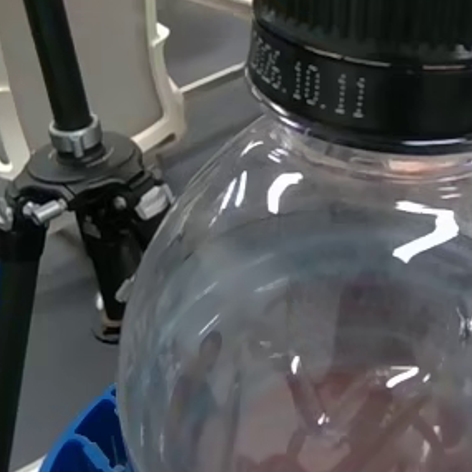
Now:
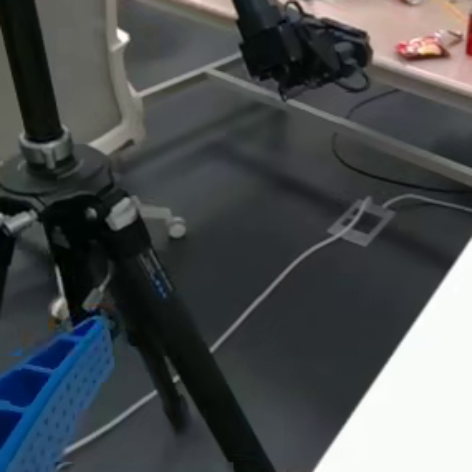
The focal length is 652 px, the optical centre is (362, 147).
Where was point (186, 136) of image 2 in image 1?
[228, 131]
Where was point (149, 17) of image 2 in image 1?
[192, 14]
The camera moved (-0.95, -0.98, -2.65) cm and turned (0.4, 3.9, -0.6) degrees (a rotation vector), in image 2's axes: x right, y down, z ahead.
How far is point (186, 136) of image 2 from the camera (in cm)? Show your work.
Match in image 1: (228, 131)
Lens distortion: small
Corrected for the turn = (228, 131) rotated by (-0.4, -3.9, 0.6) degrees = (181, 134)
Parallax in x = 181 - 186 = -5 px, too small to triangulate
Depth by eye ~ 269.1 cm
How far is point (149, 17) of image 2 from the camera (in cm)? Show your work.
Match in image 1: (192, 14)
Lens distortion: small
Corrected for the turn = (192, 14) rotated by (-0.4, -3.9, 0.6) degrees = (145, 14)
Parallax in x = 145 - 149 = -4 px, too small to triangulate
Depth by eye ~ 399.5 cm
